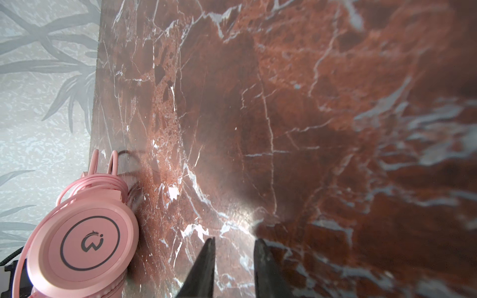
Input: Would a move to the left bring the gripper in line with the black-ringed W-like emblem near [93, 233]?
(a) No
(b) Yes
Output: b
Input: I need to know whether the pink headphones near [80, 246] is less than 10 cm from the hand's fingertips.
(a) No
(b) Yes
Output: a
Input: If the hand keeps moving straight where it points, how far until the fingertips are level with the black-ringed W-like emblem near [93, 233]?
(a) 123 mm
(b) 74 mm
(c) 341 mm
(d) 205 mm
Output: b
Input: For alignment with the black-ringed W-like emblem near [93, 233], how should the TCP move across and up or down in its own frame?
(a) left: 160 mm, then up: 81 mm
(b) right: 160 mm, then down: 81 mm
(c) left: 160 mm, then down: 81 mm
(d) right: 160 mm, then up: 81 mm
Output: c
